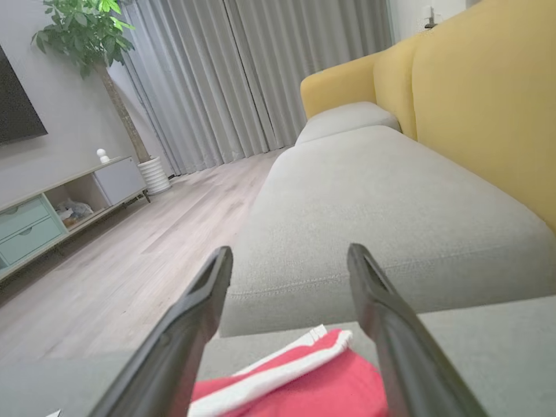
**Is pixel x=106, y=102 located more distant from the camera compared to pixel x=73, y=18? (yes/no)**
Yes.

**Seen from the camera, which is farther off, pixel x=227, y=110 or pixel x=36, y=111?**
Pixel x=227, y=110.

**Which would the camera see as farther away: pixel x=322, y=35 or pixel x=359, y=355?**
Pixel x=322, y=35.

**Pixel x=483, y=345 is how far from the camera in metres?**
~0.22 metres.

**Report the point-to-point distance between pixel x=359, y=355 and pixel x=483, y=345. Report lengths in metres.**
~0.10 metres.

